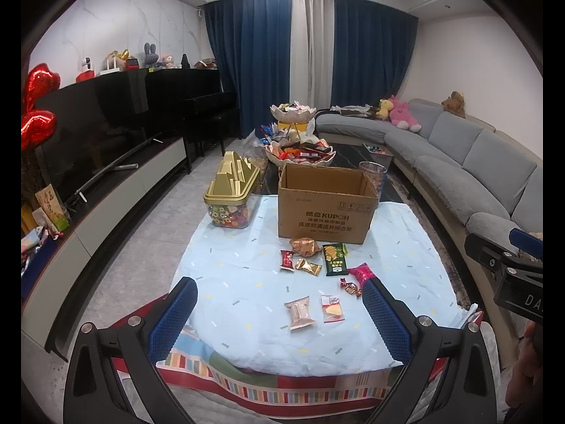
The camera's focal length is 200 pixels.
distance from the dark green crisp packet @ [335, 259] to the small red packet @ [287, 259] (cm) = 11.3
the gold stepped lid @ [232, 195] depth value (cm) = 51.3
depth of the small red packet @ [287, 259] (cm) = 45.9
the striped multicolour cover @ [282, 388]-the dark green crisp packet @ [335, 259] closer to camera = striped multicolour cover
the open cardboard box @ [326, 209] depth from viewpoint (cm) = 45.6
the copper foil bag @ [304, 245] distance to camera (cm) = 46.6
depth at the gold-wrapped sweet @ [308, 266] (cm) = 45.4
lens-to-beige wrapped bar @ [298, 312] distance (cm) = 34.6
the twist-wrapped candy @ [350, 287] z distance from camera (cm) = 39.7
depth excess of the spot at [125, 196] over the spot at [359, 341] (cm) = 70.9
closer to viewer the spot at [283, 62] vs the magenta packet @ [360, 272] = magenta packet @ [360, 272]
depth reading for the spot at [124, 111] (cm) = 111.4
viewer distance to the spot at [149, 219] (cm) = 129.1
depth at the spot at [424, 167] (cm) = 112.2
